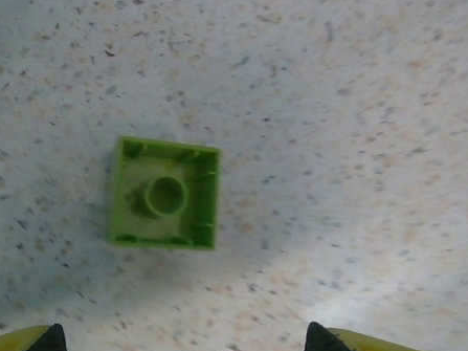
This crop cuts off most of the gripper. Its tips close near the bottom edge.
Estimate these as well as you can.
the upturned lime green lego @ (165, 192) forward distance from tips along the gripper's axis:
45 millimetres
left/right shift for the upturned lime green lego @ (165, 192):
left 7 millimetres
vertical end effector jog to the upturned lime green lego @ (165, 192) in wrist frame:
up 18 millimetres
